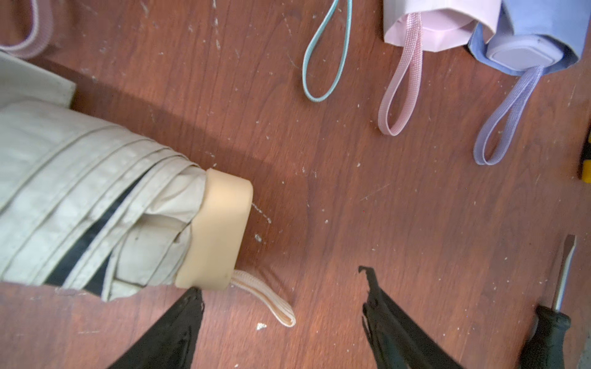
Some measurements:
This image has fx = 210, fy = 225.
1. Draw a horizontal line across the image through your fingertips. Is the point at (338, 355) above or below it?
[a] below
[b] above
a
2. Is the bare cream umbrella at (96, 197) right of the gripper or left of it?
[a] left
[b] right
a
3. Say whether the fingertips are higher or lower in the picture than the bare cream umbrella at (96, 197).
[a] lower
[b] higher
a
